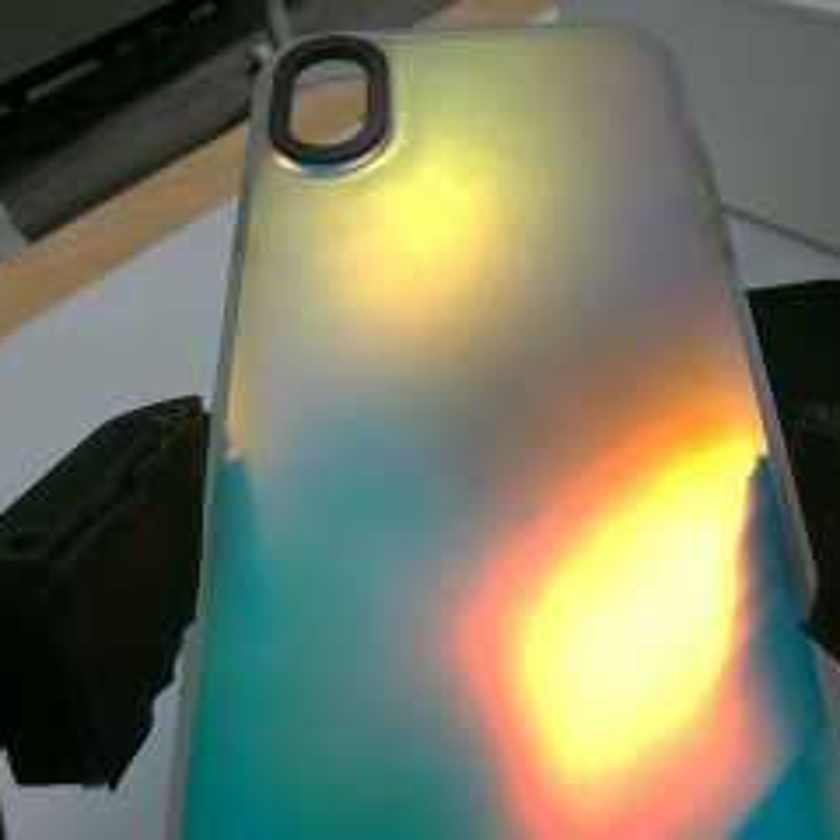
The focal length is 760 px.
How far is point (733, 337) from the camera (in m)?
0.095
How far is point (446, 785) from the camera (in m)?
0.071
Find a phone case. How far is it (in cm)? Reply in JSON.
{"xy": [502, 656], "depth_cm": 7.6}
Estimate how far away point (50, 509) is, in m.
0.069
